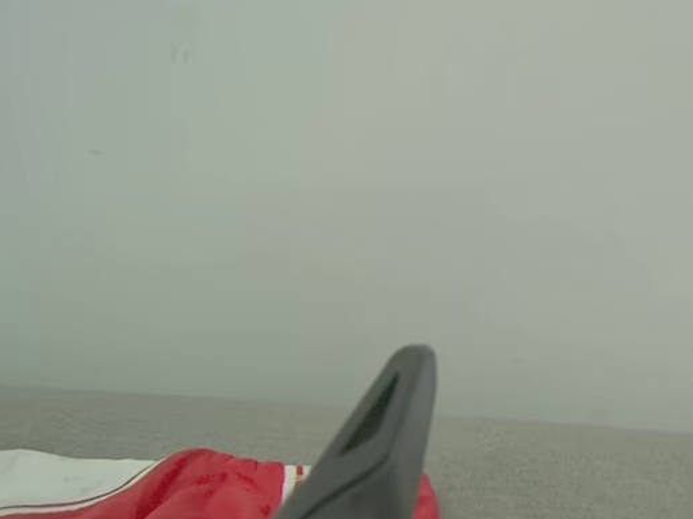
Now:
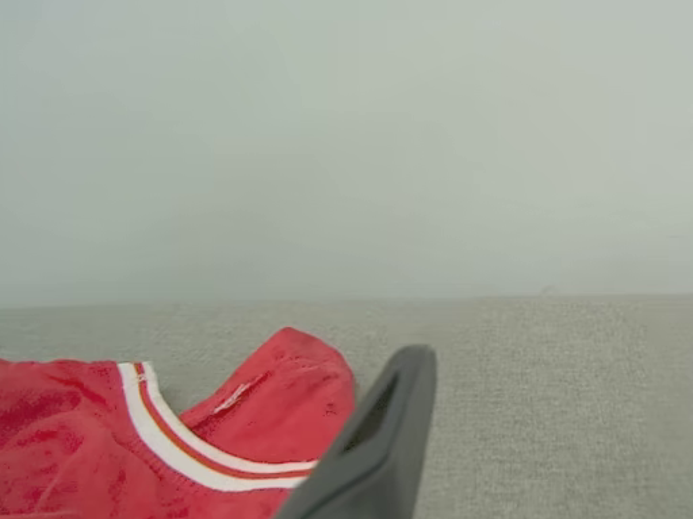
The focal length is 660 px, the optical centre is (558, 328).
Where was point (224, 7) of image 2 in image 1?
[341, 143]
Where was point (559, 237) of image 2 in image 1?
[616, 365]
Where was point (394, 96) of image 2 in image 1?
[480, 229]
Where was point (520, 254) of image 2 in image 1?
[577, 378]
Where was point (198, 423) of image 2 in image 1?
out of view
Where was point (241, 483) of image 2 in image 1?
out of view
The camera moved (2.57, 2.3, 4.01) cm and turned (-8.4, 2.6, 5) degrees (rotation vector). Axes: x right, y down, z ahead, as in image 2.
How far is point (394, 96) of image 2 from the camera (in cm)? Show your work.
Same point in image 1: (480, 229)
Lens distortion: small
Without the rotation = (480, 229) rotated by (8.4, -2.6, -5) degrees = (433, 135)
Shift in x = 433 - 394 = 39 px
Pixels from centre = 433 - 558 = -125 px
Depth = (focal length * move right - pixels from centre * move ahead) / shift = (660 * 2.57 - (-125) * 4.01) / 39 = (1696.2 - (-501.25)) / 39 = 2197.45 / 39 = 56.3 cm
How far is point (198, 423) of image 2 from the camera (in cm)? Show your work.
Same point in image 1: out of view, so can't triangulate
Estimated depth ≈ 28.2 cm
